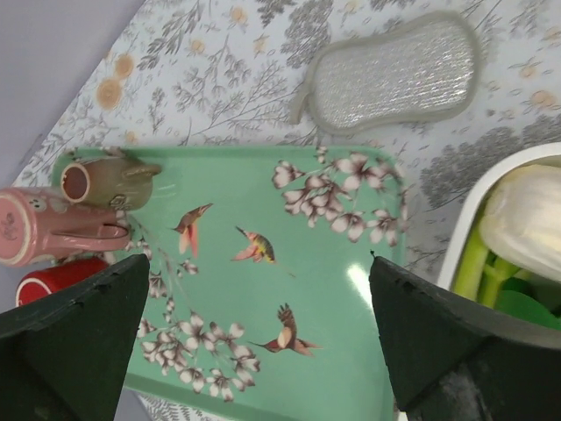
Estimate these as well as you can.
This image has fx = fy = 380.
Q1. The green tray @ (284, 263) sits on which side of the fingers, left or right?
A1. right

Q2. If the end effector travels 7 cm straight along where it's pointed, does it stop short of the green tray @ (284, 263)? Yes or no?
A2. yes

